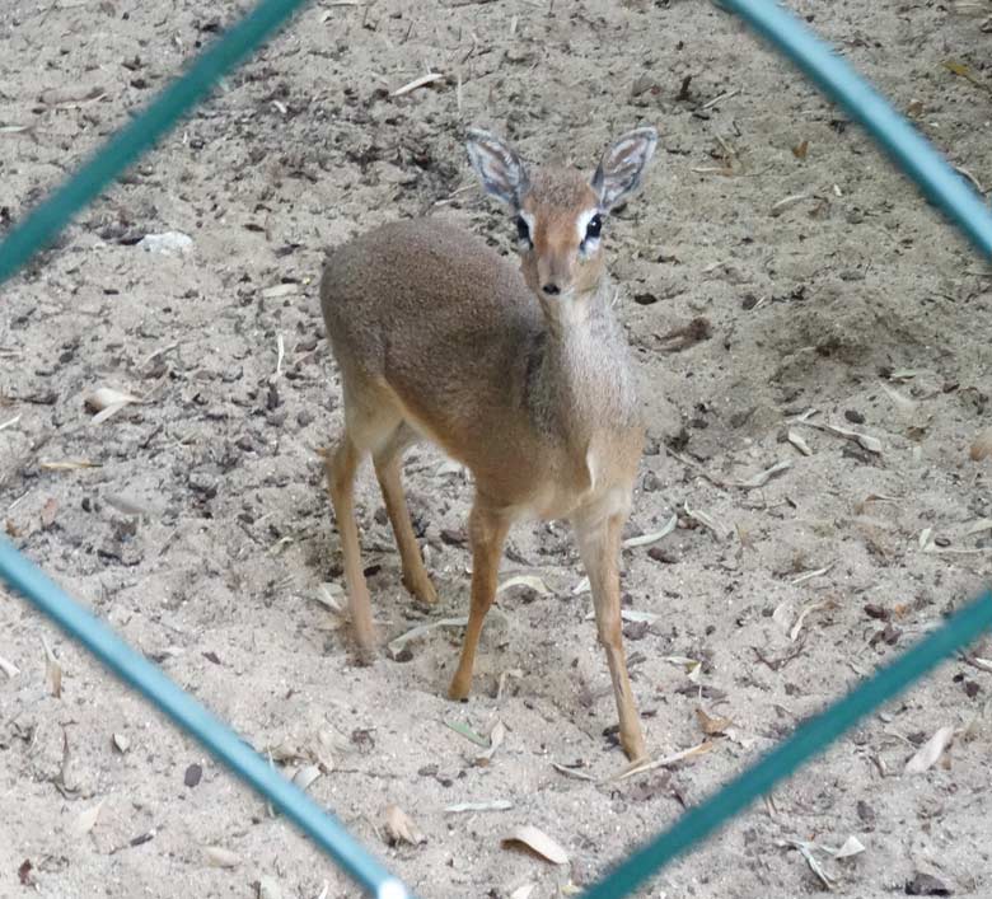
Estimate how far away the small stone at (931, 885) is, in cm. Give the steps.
Edges: (903, 888), (952, 890)
Actual size ~ 10.8 cm
Size in pixels = sqrt((952 - 903)**2 + (890 - 888)**2) = 49 px
Focal length ~ 1530 px
Depth = focal length * actual size / size in pixels = 1530 * 10.8 / 49 = 337.2 cm
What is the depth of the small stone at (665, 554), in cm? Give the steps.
Edges: (648, 549), (678, 561)
Actual size ~ 10.3 cm
Size in pixels = sqrt((678 - 648)**2 + (561 - 549)**2) = 32 px
Depth = focal length * actual size / size in pixels = 1530 * 10.3 / 32 = 492.5 cm
